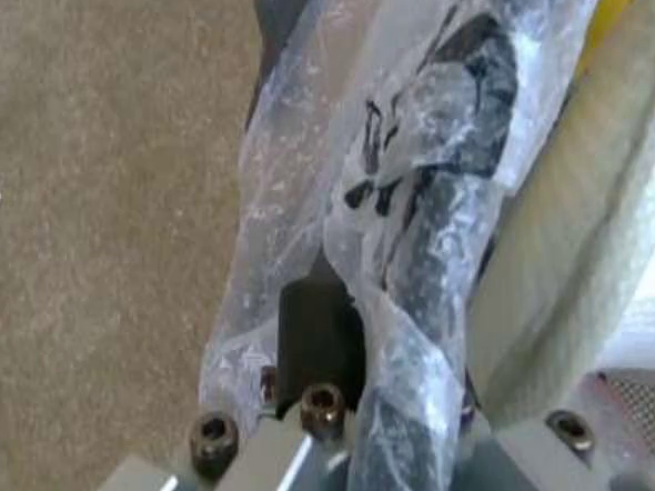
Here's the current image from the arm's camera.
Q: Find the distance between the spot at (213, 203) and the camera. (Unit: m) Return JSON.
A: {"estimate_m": 0.434}
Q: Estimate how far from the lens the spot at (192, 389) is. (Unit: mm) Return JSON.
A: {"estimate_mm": 388}
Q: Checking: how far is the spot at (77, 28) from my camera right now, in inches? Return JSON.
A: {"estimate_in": 19.1}
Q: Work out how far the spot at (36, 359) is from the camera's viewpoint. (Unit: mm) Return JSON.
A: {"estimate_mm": 393}
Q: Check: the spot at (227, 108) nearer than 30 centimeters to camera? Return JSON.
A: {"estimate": false}
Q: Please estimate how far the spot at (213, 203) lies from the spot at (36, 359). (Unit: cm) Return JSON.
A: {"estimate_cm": 16.0}
